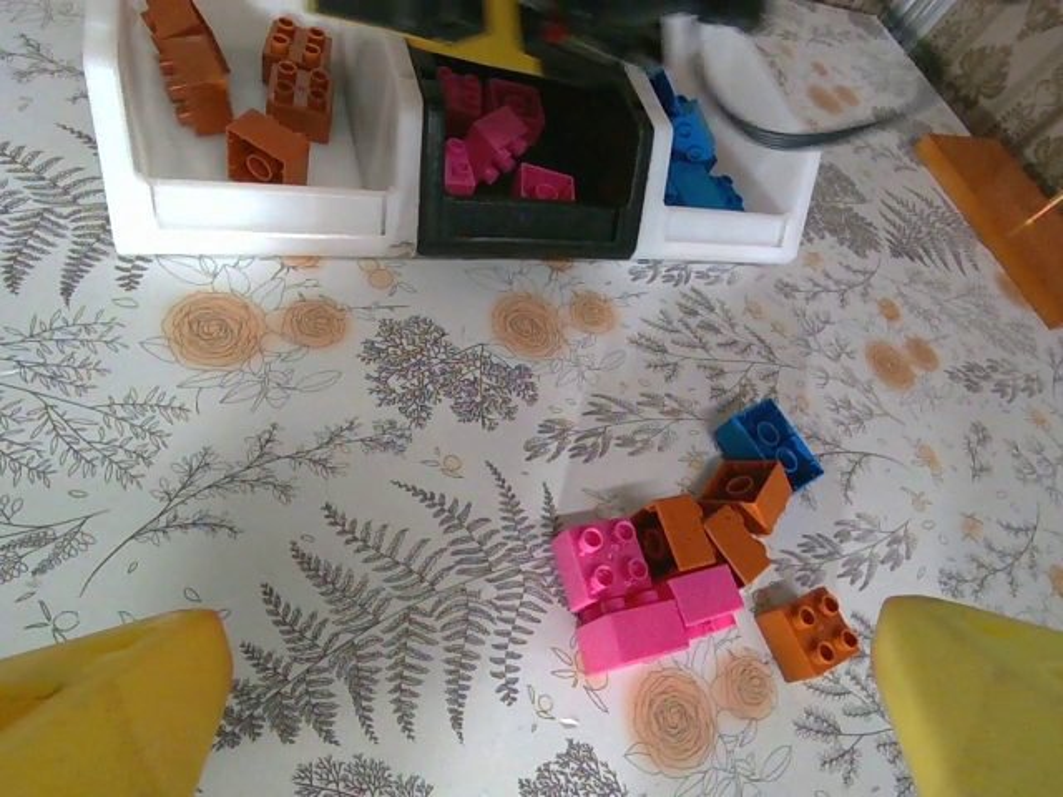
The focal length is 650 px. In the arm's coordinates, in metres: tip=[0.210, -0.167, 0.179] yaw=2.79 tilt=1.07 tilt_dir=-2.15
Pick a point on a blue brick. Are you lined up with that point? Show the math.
Blue brick: at (768, 442)
Spot straight below the gripper: (375, 741)
Error right in the image ≈ 0.177 m
Error up in the image ≈ 0.137 m
Image right, in the arm's axes = (cos(yaw), sin(yaw)) = (cos(2.79), sin(2.79)) = (-0.939, 0.344)
Image up, in the arm's axes = (-sin(yaw), cos(yaw)) = (-0.344, -0.939)
Move = error right × image right + error up × image up = 0.177 × (-0.939, 0.344) + 0.137 × (-0.344, -0.939) = (-0.213, -0.068) m
New position = tip + move = (0.210, -0.167) + (-0.213, -0.068) = (-0.003, -0.235) m
Distance to move = √((-0.213)² + (-0.068)²) = 0.224 m
Lined up (within 0.02 m)? 0.224 ≥ 0.02, so no
